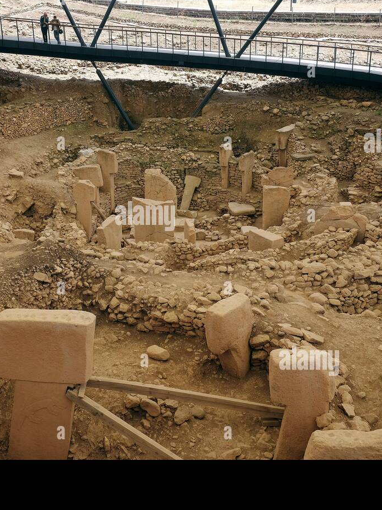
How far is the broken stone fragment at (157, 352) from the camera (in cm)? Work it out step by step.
Opposite edges: (146, 349), (169, 357)
Real span ≈ 30.3 cm
Span in pixels = √((169 − 146)² + (357 − 349)²) = 24 px
Focal length ≈ 560 px
Depth = focal length × real span ÷ span in pixels = 560 × 30.3 ÷ 24 = 707.0 cm
